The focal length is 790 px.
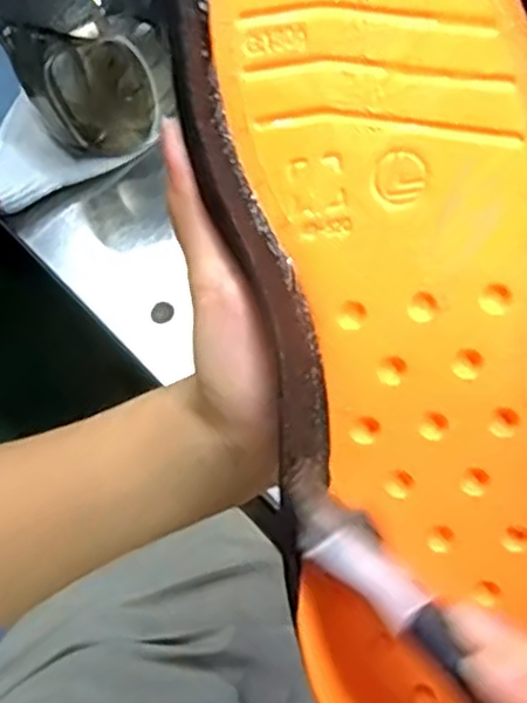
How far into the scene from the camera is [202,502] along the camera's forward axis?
0.28m

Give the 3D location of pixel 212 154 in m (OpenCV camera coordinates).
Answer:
(-0.015, -0.058, 0.228)

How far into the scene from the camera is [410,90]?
22.6cm

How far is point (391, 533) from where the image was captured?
9.77 inches

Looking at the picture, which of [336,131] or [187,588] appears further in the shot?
[187,588]

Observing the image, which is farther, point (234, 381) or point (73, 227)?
point (73, 227)

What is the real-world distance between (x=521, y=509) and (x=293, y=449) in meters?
0.07

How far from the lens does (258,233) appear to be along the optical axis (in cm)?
23.6

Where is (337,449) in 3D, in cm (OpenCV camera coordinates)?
(2.3, 3.0, 24.6)

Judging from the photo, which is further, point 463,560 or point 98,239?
point 98,239

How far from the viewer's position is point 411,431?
0.790 ft

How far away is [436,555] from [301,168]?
126 millimetres

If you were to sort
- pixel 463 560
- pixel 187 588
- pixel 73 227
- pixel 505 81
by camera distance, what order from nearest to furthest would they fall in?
pixel 505 81, pixel 463 560, pixel 187 588, pixel 73 227

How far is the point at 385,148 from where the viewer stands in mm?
230

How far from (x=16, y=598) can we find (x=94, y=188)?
38.1cm

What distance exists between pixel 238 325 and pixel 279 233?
0.03m

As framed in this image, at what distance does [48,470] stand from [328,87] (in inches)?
6.58

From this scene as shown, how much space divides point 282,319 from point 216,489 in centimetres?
7.6

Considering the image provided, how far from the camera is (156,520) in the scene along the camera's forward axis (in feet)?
0.96

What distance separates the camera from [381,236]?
23.5 cm

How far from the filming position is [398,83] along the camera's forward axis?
22.6 cm

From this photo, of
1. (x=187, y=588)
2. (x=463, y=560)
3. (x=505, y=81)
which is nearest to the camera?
(x=505, y=81)

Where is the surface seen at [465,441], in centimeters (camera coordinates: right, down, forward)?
(6.0, 2.6, 23.7)
